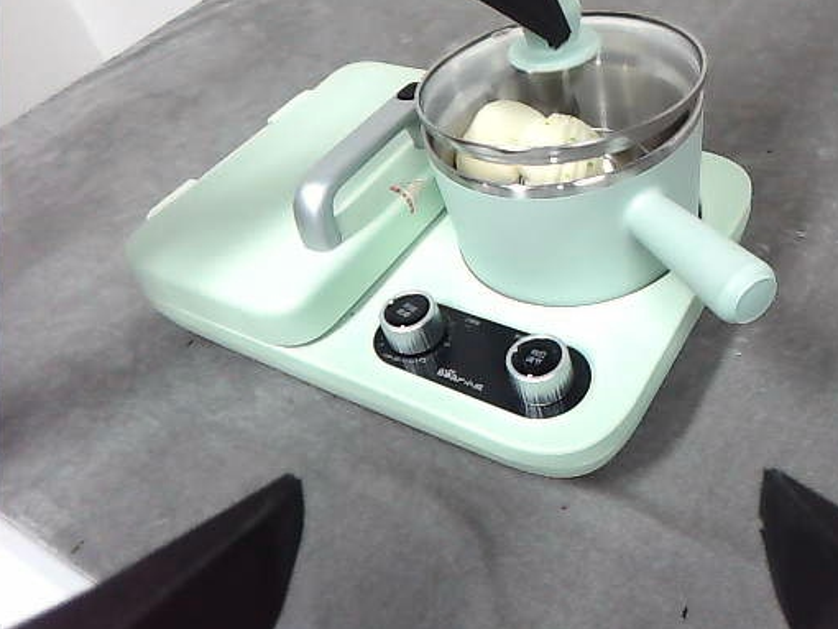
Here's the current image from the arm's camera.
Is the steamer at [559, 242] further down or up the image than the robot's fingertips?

up

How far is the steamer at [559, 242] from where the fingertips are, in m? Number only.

0.27

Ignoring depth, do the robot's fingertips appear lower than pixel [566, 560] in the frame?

no

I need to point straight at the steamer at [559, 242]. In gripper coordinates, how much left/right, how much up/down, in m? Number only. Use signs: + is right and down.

[0.01, 0.03]

